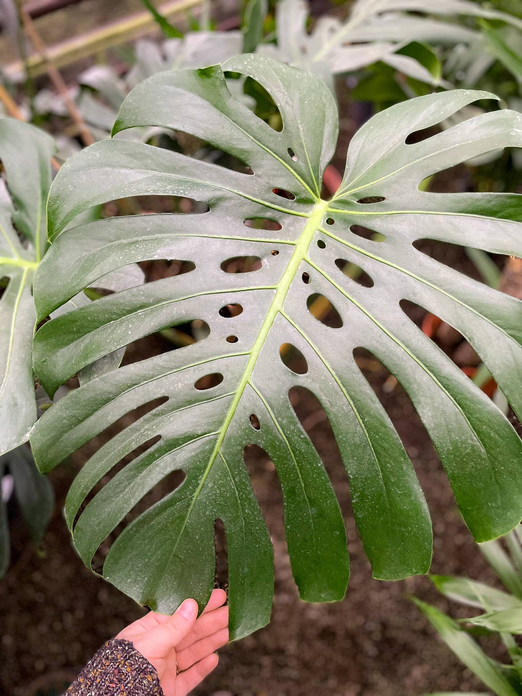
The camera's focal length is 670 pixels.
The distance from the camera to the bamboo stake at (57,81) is 1.33 m.
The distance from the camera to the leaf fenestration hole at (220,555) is 0.90 m.
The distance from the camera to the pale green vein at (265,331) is 0.79 m.
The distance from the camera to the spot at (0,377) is 0.80 m.
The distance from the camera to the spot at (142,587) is 0.77 m.
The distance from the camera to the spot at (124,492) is 0.77 m.
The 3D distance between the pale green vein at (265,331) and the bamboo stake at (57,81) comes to 0.84 m.
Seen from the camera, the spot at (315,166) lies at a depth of 0.83 m.
